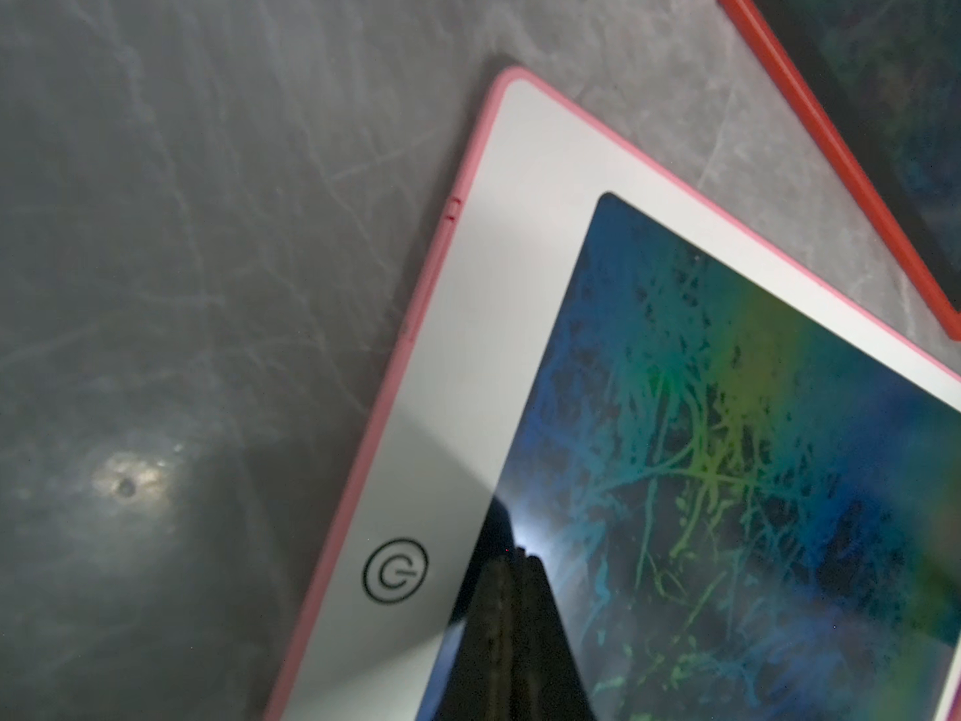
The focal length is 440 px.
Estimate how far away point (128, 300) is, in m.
0.068
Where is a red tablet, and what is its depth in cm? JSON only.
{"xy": [931, 41], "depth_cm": 12.7}
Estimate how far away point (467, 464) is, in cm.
8.8
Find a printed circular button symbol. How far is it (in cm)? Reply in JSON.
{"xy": [394, 574], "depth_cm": 8.6}
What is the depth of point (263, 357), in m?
0.076
